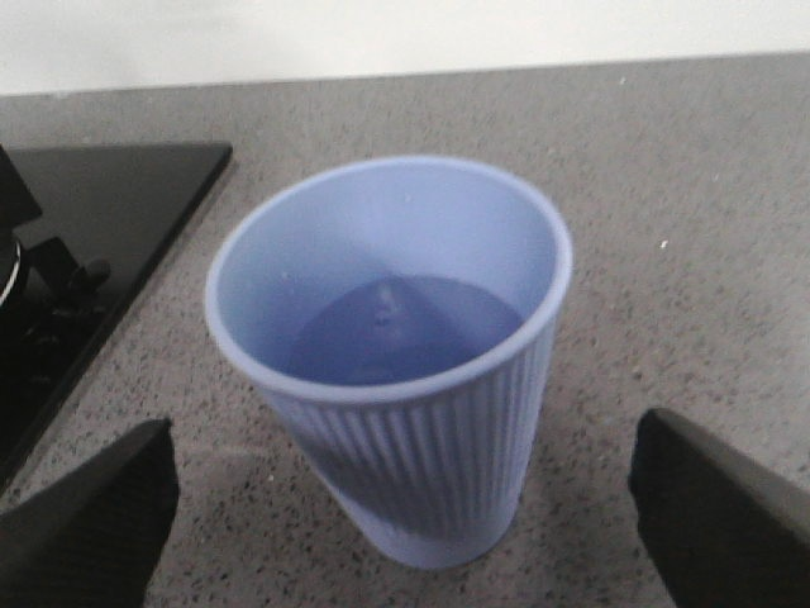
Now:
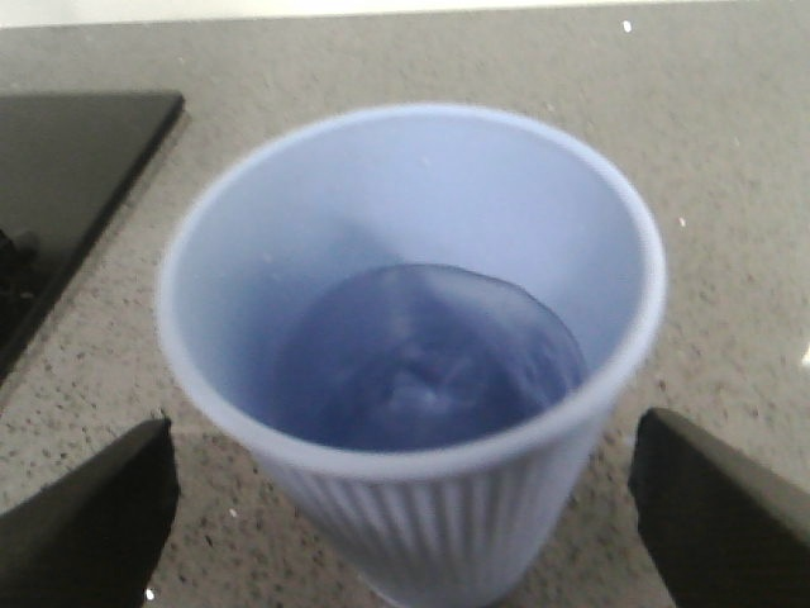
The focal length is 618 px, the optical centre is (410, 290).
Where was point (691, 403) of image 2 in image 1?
[663, 392]
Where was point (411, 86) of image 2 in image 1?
[429, 135]
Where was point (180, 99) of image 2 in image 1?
[229, 149]
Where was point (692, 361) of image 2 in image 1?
[666, 358]
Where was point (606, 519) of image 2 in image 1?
[585, 484]
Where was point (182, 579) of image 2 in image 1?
[229, 529]
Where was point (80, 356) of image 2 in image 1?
[144, 358]
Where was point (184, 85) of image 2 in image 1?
[232, 138]
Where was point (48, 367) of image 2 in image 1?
[117, 367]
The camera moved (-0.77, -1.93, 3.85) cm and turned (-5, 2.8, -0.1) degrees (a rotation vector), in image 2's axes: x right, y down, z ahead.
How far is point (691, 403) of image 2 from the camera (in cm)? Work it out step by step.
Same point in image 1: (663, 392)
Lens distortion: small
With the camera's turn undone = (663, 392) rotated by (5, -2.8, 0.1) degrees = (626, 336)
Parallax in y = 336 - 403 = -67 px
Pixels from centre = 336 - 290 = 46 px
Depth = (focal length * move down - pixels from centre * move ahead) / parallax = (618 * (-1.93) - 46 * 3.85) / (-67) = (-1192.74 - 177.1) / (-67) = -1369.84 / (-67) = 20.4 cm
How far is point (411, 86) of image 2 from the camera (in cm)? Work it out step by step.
Same point in image 1: (429, 135)
Lens distortion: small
With the camera's turn undone = (429, 135) rotated by (5, -2.8, 0.1) degrees = (399, 76)
Parallax in x = 399 - 411 = -12 px
Pixels from centre = 399 - 410 = -11 px
Depth = (focal length * move right - pixels from centre * move ahead) / parallax = (618 * (-0.77) - (-11) * 3.85) / (-12) = (-475.86 - (-42.35)) / (-12) = -433.51 / (-12) = 36.1 cm
